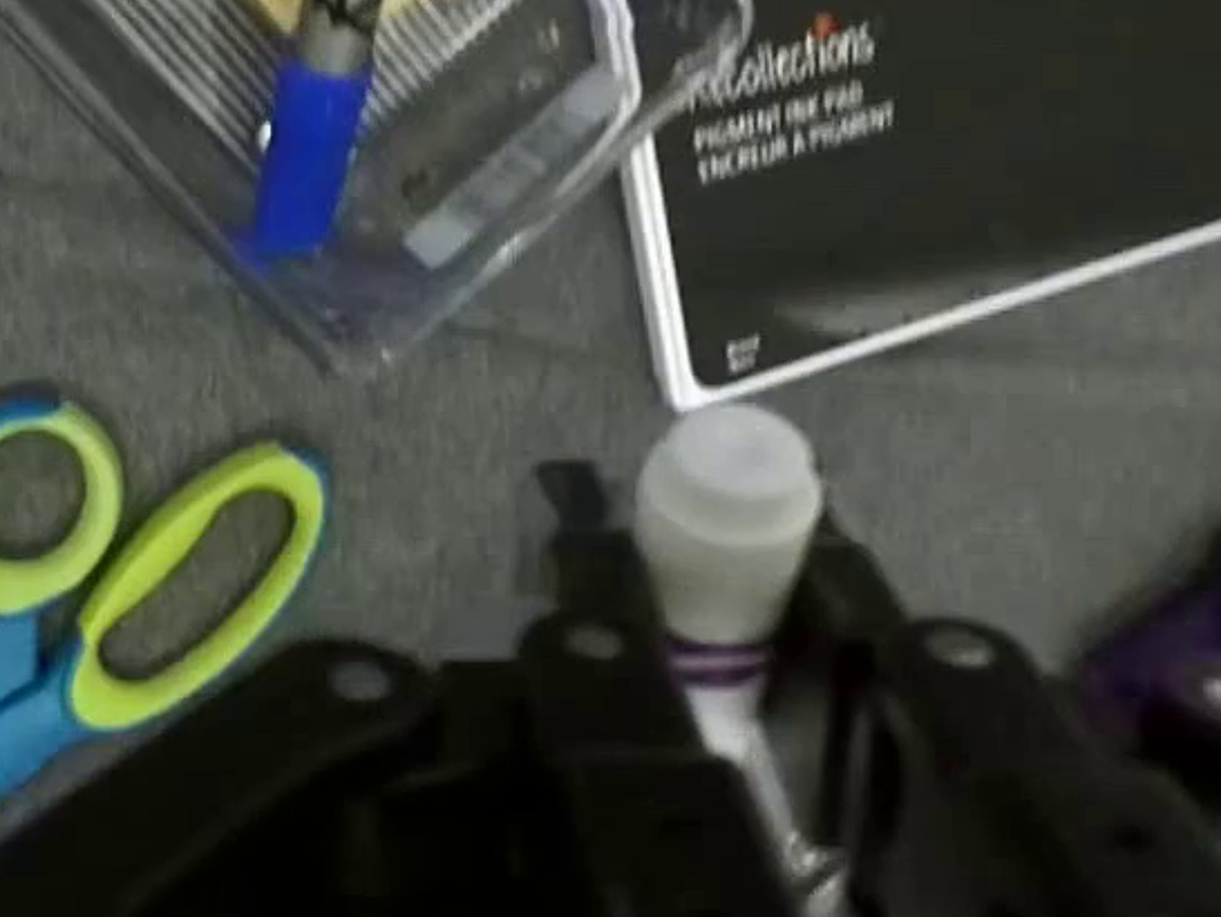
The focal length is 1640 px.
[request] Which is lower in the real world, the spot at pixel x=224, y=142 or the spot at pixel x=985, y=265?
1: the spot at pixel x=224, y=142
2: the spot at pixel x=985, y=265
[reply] 2
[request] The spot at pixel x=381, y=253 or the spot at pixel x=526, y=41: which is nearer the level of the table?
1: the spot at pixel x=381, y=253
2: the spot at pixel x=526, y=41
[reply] 2
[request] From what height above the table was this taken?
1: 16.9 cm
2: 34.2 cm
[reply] 2
